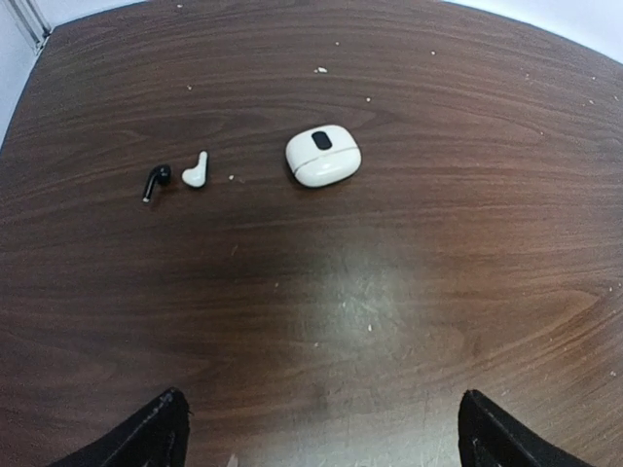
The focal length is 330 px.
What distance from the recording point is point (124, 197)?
23.0 centimetres

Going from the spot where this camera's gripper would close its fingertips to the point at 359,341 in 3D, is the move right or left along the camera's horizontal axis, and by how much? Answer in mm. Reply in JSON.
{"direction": "right", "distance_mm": 27}

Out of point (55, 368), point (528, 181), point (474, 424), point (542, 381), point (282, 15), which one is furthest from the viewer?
point (282, 15)

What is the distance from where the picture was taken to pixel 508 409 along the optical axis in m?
0.21

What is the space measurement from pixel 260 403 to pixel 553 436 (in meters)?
0.26

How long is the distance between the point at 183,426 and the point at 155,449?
0.02m

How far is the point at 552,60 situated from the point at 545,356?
42.5 cm

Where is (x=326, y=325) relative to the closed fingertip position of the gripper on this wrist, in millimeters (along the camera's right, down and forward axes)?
(4, 3, 127)

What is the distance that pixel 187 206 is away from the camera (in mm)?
233

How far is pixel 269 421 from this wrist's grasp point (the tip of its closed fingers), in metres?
0.13

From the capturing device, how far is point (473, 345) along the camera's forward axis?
0.738 feet

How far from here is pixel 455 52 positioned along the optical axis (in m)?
0.32

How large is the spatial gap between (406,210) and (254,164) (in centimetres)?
12.5

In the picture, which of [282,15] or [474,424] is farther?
[282,15]

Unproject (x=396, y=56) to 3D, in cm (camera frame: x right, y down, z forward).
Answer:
(8.2, -19.9, 30.3)

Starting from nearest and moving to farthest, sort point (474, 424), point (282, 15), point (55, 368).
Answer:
point (474, 424) < point (55, 368) < point (282, 15)

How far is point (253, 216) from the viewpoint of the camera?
23.6 cm

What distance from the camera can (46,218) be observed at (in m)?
0.22

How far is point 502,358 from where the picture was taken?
22.4 cm

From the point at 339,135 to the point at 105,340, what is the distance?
233 mm

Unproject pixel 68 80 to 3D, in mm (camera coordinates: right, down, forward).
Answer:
(-281, -183, 260)

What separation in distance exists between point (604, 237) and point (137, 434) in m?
0.42

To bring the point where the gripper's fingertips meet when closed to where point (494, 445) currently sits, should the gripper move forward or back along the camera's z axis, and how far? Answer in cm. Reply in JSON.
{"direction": "back", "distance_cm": 2.5}

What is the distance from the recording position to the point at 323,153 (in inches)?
9.06

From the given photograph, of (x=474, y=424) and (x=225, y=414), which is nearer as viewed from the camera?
(x=474, y=424)

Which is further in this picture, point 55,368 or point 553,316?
point 553,316

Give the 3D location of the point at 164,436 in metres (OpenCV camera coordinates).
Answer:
(-0.045, 0.056, 0.077)
